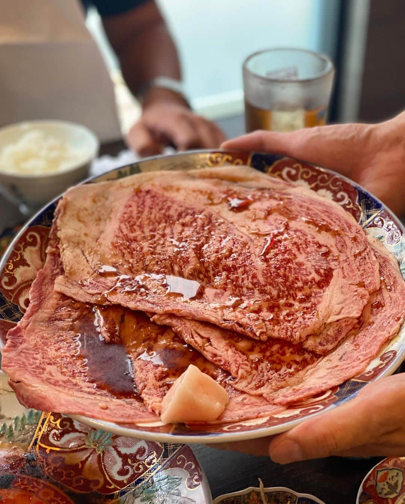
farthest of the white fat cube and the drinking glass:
drinking glass
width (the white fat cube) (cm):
3.8
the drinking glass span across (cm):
8.1
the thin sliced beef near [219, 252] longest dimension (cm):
22.2
